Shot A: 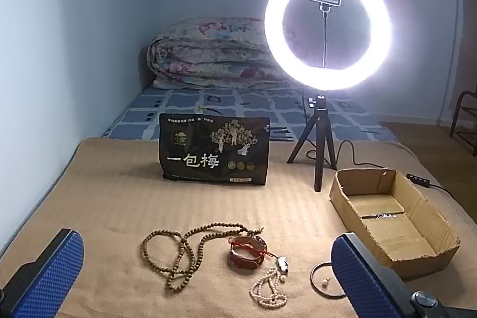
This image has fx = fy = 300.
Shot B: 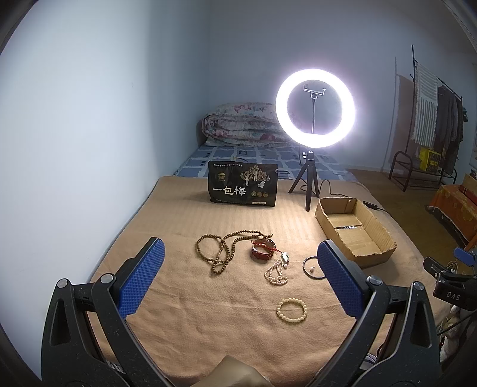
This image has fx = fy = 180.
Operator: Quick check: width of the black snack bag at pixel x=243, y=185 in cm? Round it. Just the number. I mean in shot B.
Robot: 14
